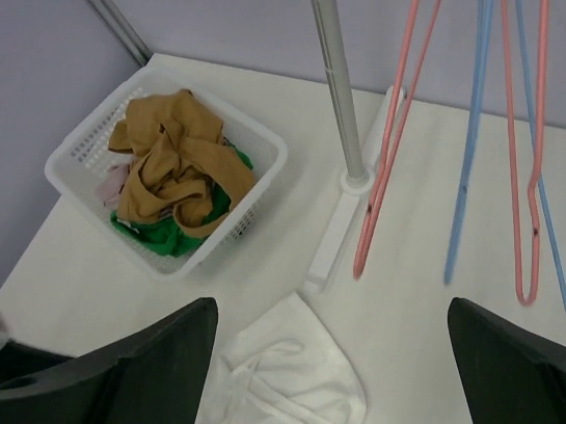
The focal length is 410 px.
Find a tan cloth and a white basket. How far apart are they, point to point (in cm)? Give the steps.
Tan cloth: pixel (173, 135), depth ≈ 59.1 cm
White basket: pixel (77, 166), depth ≈ 67.0 cm
Gap in the image plane ≈ 19.6 cm
Depth gap = 67.0 − 59.1 = 7.9 cm
Distance = √(gap in the image plane² + depth gap²) = √(19.6² + 7.9²) = 21.1 cm
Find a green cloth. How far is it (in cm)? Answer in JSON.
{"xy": [162, 238], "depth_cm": 59.9}
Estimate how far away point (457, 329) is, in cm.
14.0
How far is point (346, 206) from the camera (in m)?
0.62
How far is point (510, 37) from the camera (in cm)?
51.2
